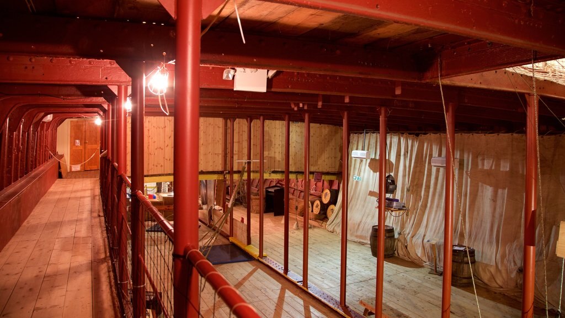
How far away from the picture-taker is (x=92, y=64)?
408 cm

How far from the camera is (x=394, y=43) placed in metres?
3.27

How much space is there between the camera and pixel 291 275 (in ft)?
26.8

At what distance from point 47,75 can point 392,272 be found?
7895 millimetres

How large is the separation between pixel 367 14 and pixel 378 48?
170cm

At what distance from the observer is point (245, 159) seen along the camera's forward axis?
12680 millimetres

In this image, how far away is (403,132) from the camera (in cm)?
1079

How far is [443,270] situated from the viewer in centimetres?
471

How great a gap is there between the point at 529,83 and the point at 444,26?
2681mm

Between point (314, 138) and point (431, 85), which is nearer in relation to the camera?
point (431, 85)

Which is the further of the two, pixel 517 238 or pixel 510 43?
pixel 517 238

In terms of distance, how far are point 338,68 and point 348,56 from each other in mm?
160

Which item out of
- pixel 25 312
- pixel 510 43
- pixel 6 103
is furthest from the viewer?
pixel 6 103

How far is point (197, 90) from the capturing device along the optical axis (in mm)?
1546

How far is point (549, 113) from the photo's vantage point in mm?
6266

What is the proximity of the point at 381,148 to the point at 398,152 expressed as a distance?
547 centimetres

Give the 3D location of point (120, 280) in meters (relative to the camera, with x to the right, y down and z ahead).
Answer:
(-1.49, 1.12, 3.42)

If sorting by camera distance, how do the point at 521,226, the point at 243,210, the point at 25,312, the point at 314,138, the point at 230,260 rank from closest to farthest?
the point at 25,312
the point at 521,226
the point at 230,260
the point at 314,138
the point at 243,210

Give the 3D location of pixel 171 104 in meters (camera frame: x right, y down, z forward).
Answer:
(-2.12, -1.05, 7.09)

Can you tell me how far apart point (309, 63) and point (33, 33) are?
200 centimetres

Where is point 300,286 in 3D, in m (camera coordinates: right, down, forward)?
(0.37, 2.55, 7.44)

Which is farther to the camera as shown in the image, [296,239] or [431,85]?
[296,239]

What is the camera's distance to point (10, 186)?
6422mm
